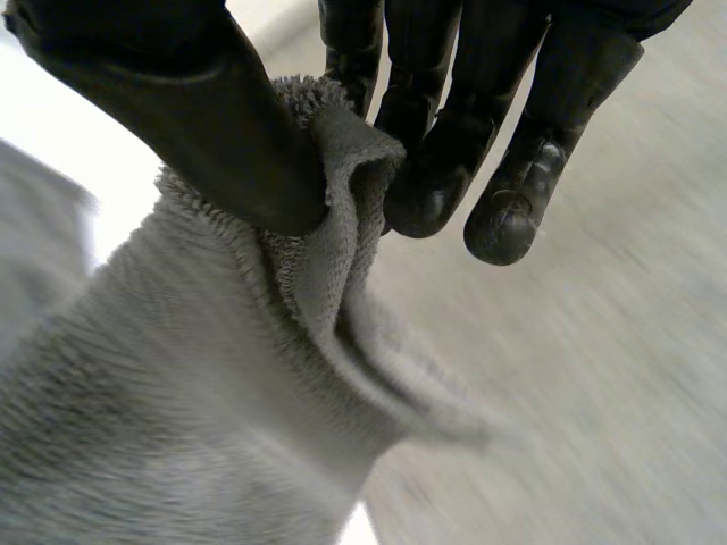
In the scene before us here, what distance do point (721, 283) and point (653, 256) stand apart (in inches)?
2.70

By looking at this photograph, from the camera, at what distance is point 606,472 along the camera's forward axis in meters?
0.476

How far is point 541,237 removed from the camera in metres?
0.563

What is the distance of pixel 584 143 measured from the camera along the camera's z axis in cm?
56.9

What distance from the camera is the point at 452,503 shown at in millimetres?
529

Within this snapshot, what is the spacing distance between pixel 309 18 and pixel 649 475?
83.3 cm

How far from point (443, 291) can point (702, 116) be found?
368 mm

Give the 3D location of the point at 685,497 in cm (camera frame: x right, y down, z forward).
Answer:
(32.7, 23.0, 44.5)

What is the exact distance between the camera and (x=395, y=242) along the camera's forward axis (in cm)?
64.3

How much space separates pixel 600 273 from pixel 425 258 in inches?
8.49

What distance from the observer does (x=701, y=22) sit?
0.548 metres

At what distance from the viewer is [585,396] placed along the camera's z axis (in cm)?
50.1

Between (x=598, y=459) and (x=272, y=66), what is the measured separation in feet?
2.645

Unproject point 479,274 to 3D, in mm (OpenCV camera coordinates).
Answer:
(157, 7, 583)

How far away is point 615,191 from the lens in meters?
0.541

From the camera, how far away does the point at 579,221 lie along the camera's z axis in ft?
1.800

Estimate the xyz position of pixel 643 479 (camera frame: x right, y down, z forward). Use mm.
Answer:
(296, 220, 462)

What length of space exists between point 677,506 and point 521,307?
0.820ft
